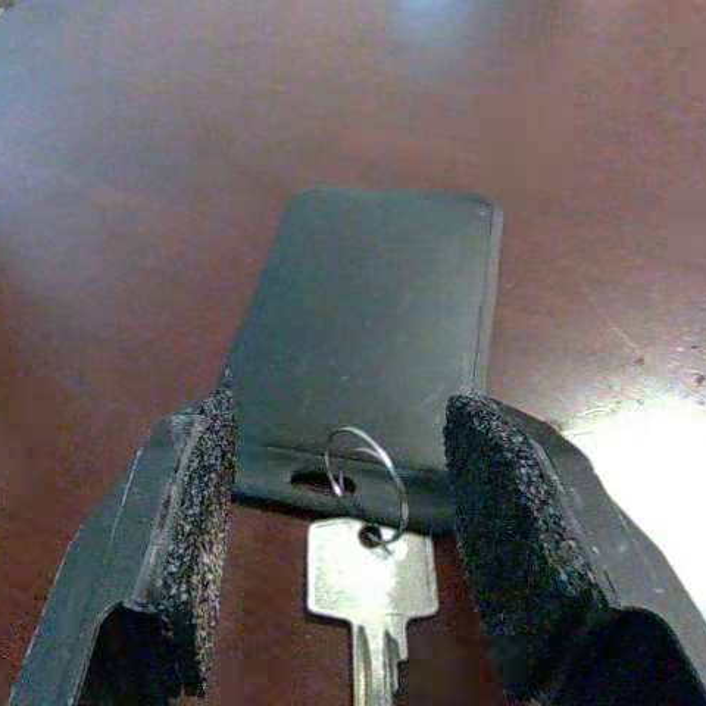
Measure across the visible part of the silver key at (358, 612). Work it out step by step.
True span: about 2.3 cm
Opposite edges: (309, 612), (437, 612)
Span in pixels = 437 - 309 = 128 px
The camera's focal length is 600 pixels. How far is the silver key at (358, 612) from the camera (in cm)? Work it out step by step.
Depth = focal length * true span / span in pixels = 600 * 2.3 / 128 = 10.8 cm
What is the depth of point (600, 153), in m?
0.18
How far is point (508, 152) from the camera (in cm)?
19.0
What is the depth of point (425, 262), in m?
0.16
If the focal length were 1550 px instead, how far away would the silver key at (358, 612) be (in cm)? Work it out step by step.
Depth = focal length * true span / span in pixels = 1550 * 2.3 / 128 = 27.9 cm
